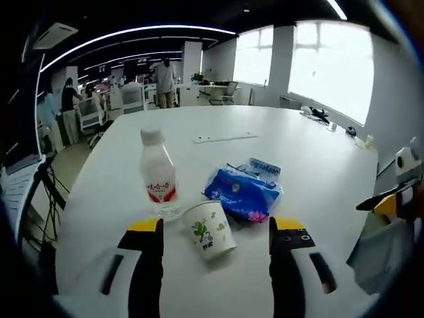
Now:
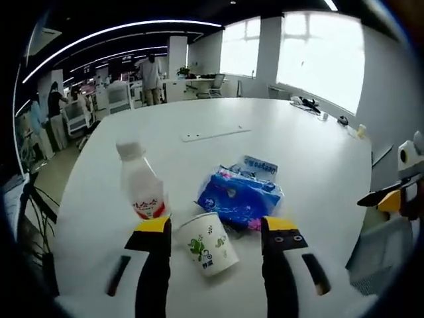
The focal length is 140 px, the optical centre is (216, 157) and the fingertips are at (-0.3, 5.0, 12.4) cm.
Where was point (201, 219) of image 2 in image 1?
[206, 205]
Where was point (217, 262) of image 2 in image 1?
[216, 244]
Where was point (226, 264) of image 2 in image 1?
[224, 247]
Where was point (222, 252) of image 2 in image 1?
[222, 236]
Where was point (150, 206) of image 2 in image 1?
[162, 189]
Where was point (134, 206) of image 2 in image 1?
[148, 188]
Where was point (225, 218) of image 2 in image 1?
[228, 209]
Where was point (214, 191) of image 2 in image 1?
[220, 185]
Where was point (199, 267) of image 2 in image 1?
[199, 250]
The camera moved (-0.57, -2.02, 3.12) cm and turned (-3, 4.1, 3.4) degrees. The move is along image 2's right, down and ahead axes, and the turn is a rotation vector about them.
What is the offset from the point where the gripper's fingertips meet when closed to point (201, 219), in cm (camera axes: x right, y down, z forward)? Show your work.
Match in image 1: (206, 205)
Lens distortion: too large to triangulate
Depth ≈ 17.6 cm
Right of the camera ≈ -2.0 cm
Down from the camera ≈ 8.4 cm
From the fingertips = (right, down, depth) − fingertips = (-2.0, 8.4, 17.6) − (-0.3, 5.0, 12.4) = (-1.7, 3.4, 5.2) cm
Between the fingers? no
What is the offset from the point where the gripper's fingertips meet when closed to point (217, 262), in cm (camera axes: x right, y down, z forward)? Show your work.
Match in image 1: (216, 244)
Lens distortion: too large to triangulate
Depth ≈ 13.7 cm
Right of the camera ≈ 0.1 cm
Down from the camera ≈ 12.9 cm
From the fingertips = (right, down, depth) − fingertips = (0.1, 12.9, 13.7) − (-0.3, 5.0, 12.4) = (0.4, 7.9, 1.3) cm
Between the fingers? no
